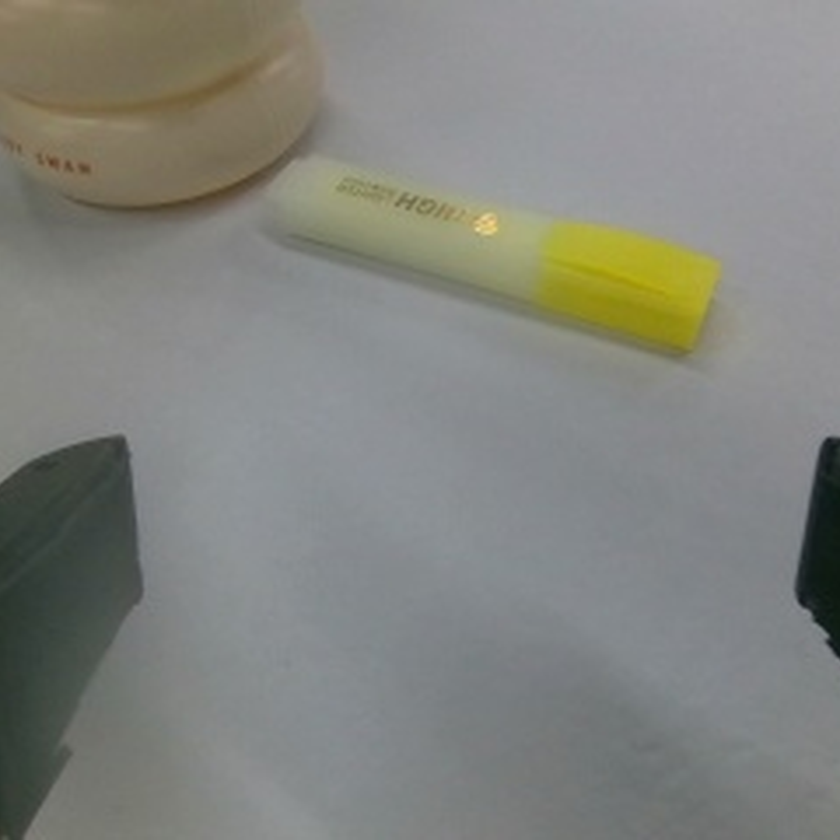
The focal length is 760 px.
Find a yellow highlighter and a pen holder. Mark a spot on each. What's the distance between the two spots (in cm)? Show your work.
Yellow highlighter: pixel (614, 278), depth ≈ 17.6 cm
Pen holder: pixel (155, 96), depth ≈ 19.7 cm
Difference across the image ≈ 12.4 cm
Depth difference = 19.7 − 17.6 = 2.1 cm
Straight-line distance = √(difference across the image² + depth difference²) = √(12.4² + 2.1²) = 12.6 cm
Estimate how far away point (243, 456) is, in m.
0.17
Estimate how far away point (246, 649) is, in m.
0.14
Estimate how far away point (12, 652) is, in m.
0.07
